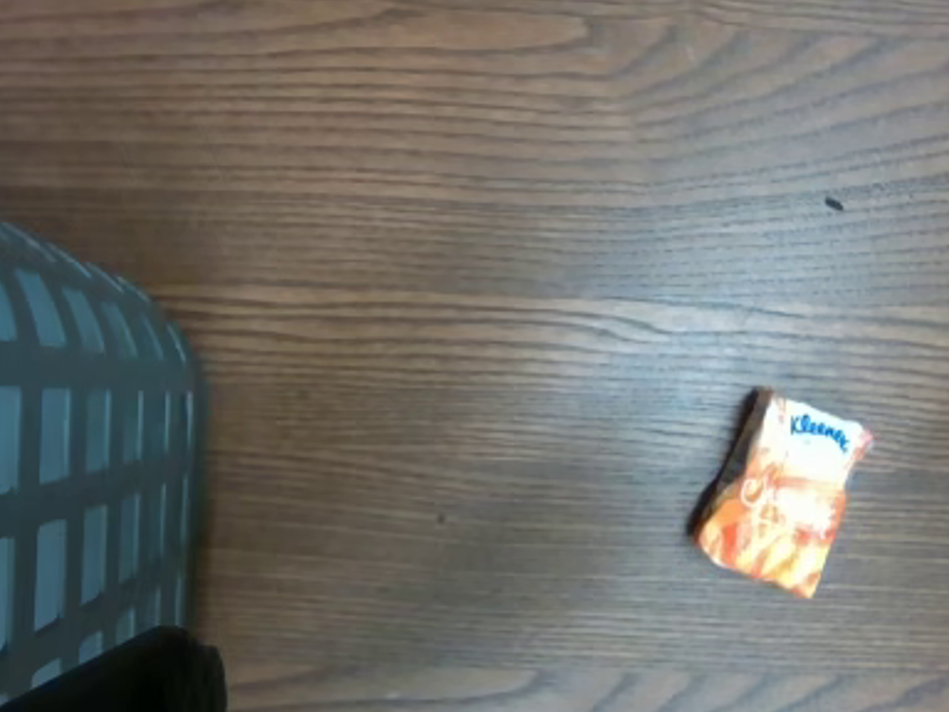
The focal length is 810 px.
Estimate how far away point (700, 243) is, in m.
0.35
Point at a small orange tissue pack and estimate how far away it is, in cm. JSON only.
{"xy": [777, 498], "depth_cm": 32.3}
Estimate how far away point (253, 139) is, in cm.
34.4
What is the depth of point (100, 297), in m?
0.24
